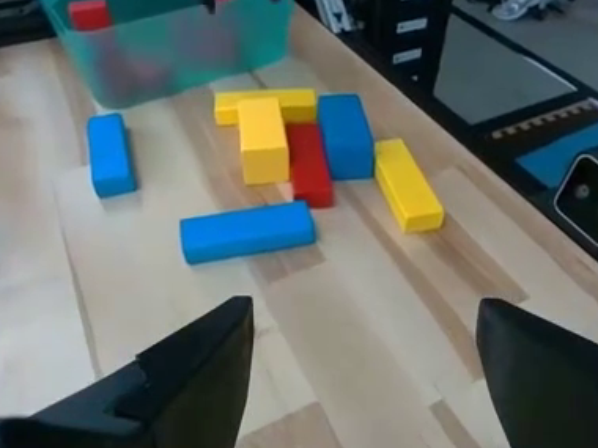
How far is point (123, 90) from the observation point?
395mm

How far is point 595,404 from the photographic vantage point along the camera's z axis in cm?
6.5

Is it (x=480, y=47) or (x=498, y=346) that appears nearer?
(x=498, y=346)

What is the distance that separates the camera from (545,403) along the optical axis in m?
0.077

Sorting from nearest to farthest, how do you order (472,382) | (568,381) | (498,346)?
(568,381) → (498,346) → (472,382)

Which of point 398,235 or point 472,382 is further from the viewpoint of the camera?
point 398,235

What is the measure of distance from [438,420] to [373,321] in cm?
5.9

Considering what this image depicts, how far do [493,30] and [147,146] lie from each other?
7.511 feet

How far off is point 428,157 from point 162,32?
215 millimetres

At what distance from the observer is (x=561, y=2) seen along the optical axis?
246.9 cm

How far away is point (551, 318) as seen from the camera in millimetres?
262

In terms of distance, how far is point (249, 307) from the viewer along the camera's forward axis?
0.322 feet

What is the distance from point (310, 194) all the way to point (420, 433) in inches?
6.00

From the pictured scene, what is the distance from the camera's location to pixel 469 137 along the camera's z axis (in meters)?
0.374

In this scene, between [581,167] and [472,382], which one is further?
[581,167]

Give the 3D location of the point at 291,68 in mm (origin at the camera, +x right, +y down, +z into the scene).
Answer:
(-6, -137, 449)

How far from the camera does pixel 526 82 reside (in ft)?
6.380

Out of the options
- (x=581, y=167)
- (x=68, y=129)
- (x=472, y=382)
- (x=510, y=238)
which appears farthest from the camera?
(x=68, y=129)

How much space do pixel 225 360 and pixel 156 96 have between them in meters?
0.369

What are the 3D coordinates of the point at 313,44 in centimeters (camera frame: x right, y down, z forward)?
(1.5, -16.9, 48.0)

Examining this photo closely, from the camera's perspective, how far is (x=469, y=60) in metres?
2.071

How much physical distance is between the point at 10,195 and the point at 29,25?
22.8 centimetres

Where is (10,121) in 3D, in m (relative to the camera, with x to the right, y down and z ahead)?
(-0.219, -0.078, 0.396)
